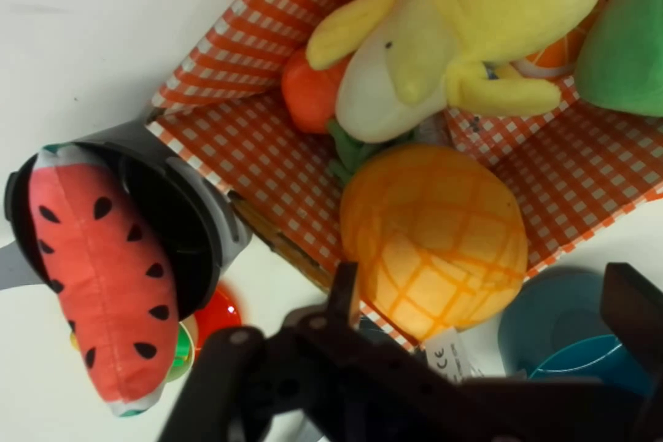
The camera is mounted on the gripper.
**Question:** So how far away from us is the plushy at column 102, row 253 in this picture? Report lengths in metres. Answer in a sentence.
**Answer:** Along the camera's viewing axis, the plushy at column 102, row 253 is 0.22 m out.

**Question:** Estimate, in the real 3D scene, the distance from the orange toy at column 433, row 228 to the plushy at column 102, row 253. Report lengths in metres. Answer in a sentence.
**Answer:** The orange toy at column 433, row 228 and the plushy at column 102, row 253 are 0.17 m apart.

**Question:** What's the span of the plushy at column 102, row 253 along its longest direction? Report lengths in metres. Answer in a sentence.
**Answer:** The span of the plushy at column 102, row 253 along its longest direction is 0.13 m.

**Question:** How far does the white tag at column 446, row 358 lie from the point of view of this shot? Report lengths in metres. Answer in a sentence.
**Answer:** The white tag at column 446, row 358 sits 0.19 m from the camera.

